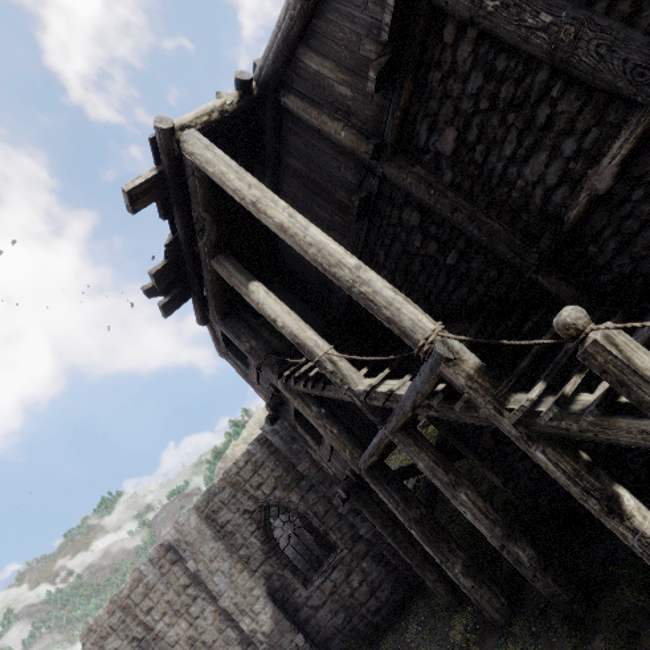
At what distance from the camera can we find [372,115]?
672 cm

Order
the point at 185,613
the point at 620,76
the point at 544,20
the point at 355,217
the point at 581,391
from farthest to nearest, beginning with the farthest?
the point at 185,613 → the point at 355,217 → the point at 581,391 → the point at 544,20 → the point at 620,76

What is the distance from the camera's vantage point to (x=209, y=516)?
1515 cm

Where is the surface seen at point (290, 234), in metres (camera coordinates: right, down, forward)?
(-0.46, -1.22, 5.95)

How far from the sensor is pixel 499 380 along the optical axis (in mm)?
4752

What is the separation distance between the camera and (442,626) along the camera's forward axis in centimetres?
978

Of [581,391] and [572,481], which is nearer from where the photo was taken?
[572,481]

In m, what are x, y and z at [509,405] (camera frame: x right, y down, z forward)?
(2.06, 0.91, 4.57)

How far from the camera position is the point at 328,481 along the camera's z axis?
47.0 ft

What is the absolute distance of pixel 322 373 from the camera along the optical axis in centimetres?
815

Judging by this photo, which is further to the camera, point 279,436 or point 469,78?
point 279,436

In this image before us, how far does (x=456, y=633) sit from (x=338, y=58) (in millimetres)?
11220

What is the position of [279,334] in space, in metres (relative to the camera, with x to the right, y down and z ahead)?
(-1.33, 0.32, 12.93)

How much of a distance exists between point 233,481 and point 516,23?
14981 millimetres

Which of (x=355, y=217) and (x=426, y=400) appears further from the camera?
(x=355, y=217)

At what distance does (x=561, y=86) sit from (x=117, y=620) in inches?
756

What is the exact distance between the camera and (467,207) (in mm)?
6171

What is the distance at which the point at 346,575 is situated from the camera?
1367 centimetres

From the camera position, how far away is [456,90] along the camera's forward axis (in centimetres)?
555

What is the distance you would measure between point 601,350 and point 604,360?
0.11 m

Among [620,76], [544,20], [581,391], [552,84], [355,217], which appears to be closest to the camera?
[620,76]

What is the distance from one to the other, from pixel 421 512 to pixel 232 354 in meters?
6.39

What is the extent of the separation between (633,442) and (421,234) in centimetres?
453
